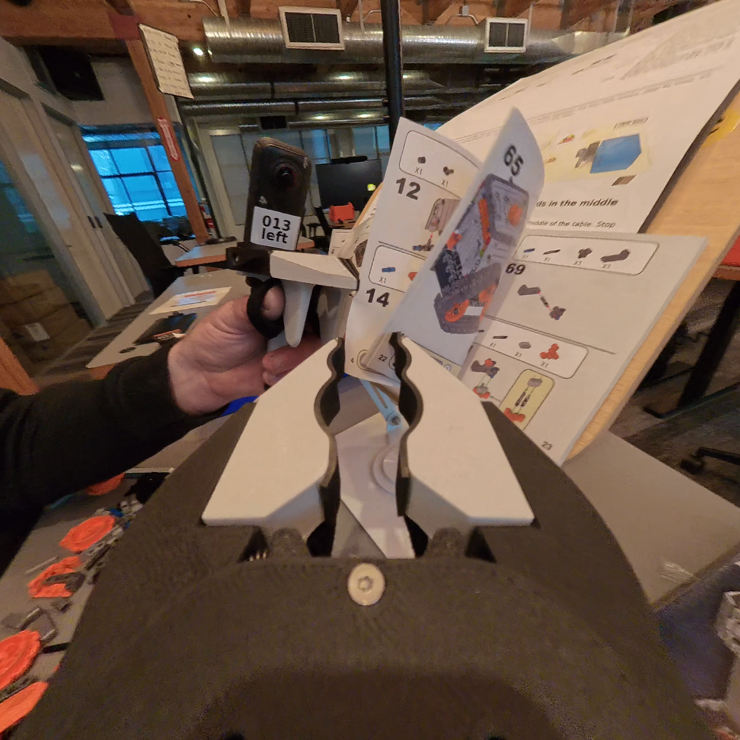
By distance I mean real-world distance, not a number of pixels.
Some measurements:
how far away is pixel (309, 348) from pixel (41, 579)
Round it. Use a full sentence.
Pixel (41, 579) and pixel (309, 348) sit about 13 in from each other.
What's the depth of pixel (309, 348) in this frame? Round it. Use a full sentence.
From the viewpoint of this photo, pixel (309, 348) is 10 in away.
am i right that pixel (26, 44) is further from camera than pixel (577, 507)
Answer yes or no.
yes
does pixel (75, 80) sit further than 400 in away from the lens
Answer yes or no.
no
